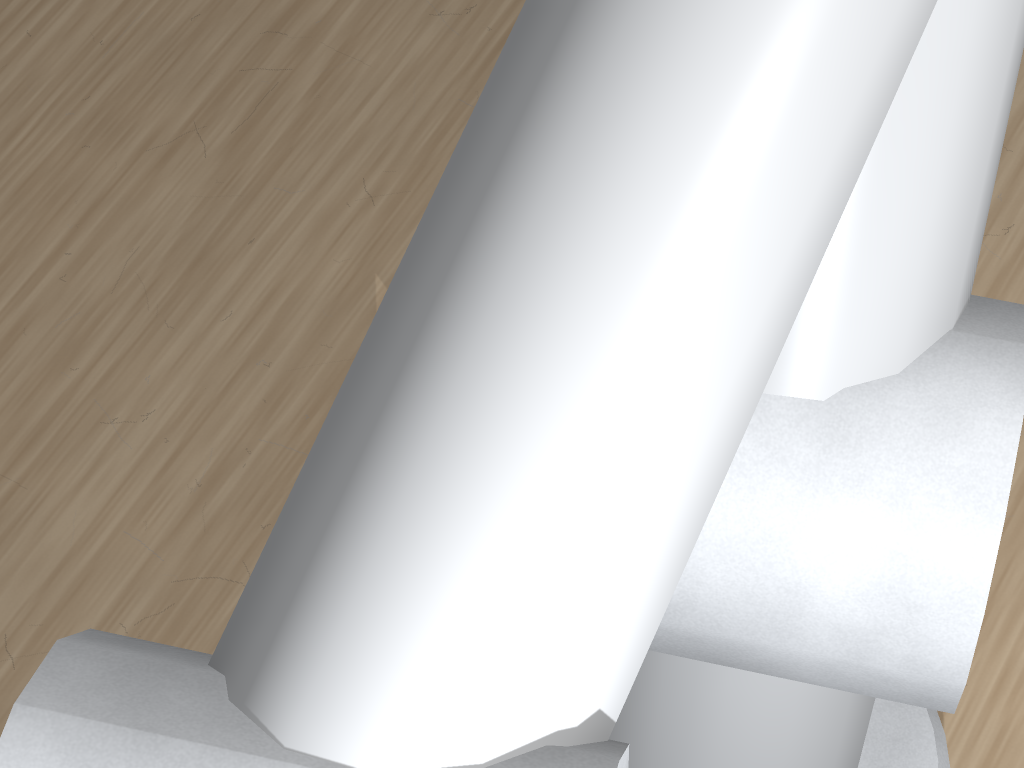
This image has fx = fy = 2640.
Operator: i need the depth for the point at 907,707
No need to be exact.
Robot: It's about 74 cm away.
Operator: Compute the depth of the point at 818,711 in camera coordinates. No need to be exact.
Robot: Roughly 65 cm from the viewpoint.
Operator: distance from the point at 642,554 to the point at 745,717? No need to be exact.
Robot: approx 18 cm
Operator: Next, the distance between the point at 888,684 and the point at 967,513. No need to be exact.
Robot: I'd say 5 cm.
